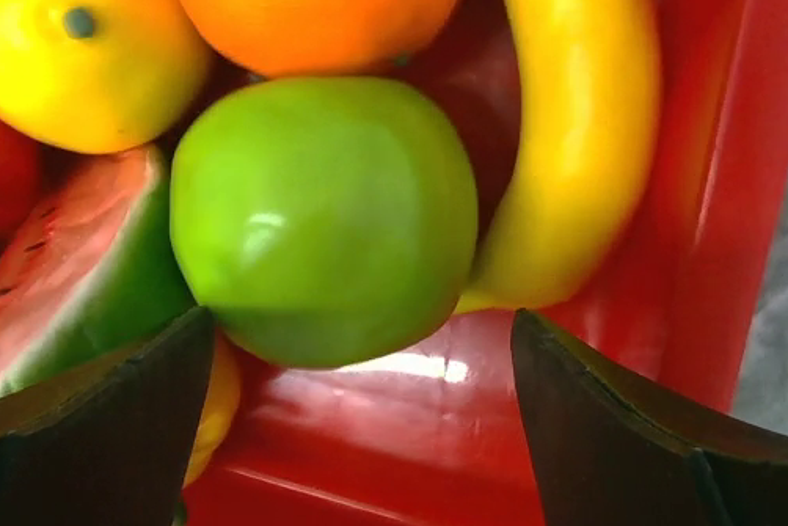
How much farther forward along the approach axis is the small yellow lemon located at [74, 40] than the fingertips? Reply in plain English.
The along-axis distance from the fingertips to the small yellow lemon located at [74, 40] works out to 50 millimeters.
Where's the small yellow lemon located at [74, 40] relative to the claw, left or right? Reply in plain English.
To reach the small yellow lemon located at [74, 40], the hand has to go left.
